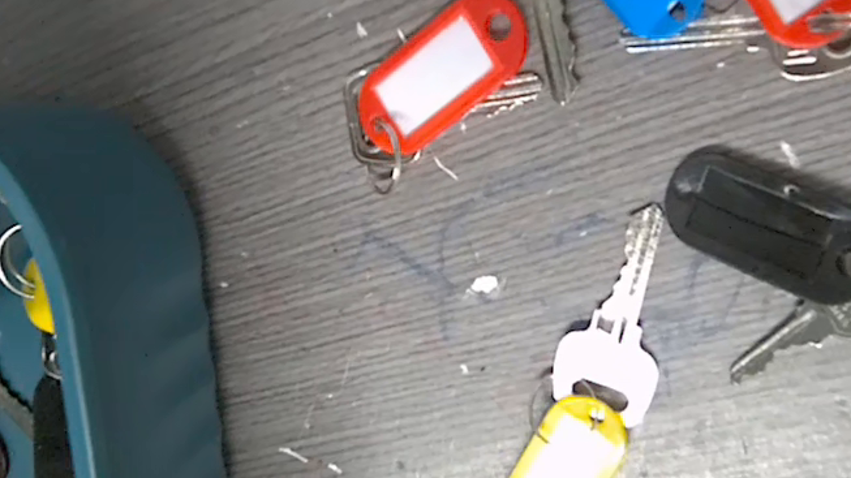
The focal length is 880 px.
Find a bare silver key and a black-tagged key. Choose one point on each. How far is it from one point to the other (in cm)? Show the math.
Bare silver key: at (602, 362), depth ≈ 22.2 cm
Black-tagged key: at (751, 215), depth ≈ 20.1 cm
Gap across the image ≈ 4.8 cm
Depth gap = 22.2 - 20.1 = 2.1 cm
Straight-line distance = √(gap across the image² + depth gap²) = √(4.8² + 2.1²) = 5.2 cm
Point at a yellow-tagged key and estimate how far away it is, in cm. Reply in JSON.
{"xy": [568, 465], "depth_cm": 22.6}
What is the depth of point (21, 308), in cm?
27.8
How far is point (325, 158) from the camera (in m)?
0.240
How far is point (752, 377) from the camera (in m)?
0.212
